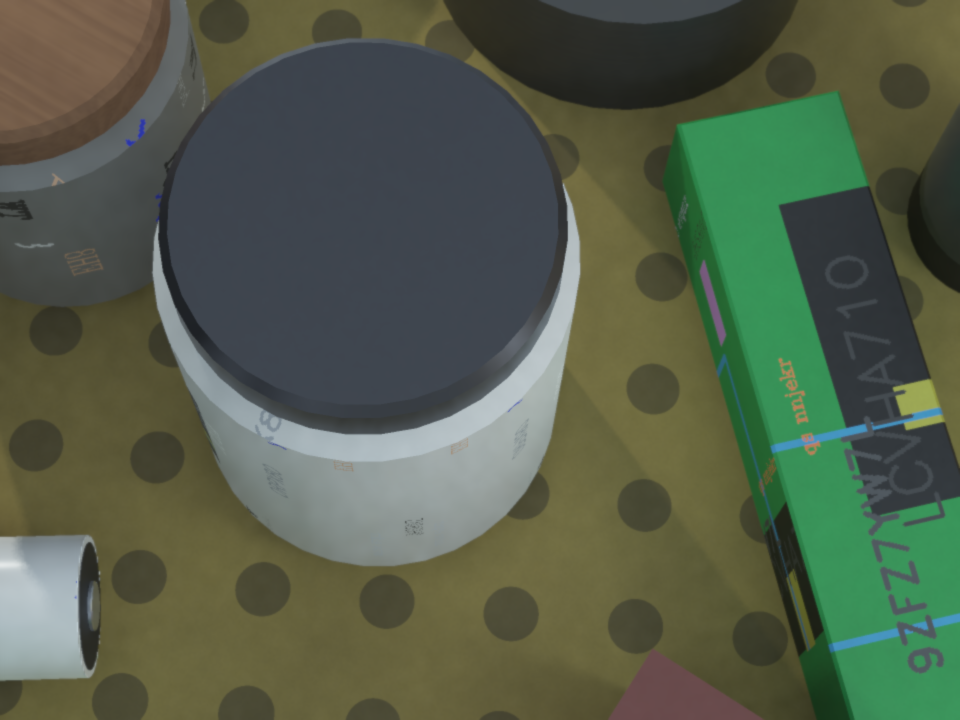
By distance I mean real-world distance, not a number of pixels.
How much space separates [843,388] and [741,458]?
1.63 inches

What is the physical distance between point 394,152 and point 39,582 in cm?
13.7

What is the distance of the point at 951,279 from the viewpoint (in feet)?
1.69

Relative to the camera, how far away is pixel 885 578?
18.01 inches

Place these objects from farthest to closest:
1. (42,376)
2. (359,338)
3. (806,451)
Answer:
1. (42,376)
2. (806,451)
3. (359,338)

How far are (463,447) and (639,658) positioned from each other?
4.19 inches

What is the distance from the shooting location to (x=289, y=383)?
38.2 centimetres

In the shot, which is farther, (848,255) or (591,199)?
(591,199)

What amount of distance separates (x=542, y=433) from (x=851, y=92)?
14.2cm

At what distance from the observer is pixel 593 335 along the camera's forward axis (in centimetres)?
51.3

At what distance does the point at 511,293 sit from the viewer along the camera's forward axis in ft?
1.27

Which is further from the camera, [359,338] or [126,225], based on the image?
[126,225]

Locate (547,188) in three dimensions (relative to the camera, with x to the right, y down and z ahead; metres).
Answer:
(0.013, -0.033, 0.395)

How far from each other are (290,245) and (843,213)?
0.512 feet

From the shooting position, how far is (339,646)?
0.49 metres

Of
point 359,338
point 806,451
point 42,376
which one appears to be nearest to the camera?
point 359,338

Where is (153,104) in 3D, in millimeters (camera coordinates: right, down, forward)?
(-71, -56, 442)

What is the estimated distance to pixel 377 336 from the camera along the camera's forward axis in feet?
1.26

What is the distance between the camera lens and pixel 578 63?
511 mm

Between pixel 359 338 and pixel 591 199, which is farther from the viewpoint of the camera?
pixel 591 199

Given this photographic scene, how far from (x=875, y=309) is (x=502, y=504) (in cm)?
9.9

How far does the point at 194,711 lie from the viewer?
1.579 feet

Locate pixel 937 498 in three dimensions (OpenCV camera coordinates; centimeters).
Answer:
(10.4, 3.2, 46.3)
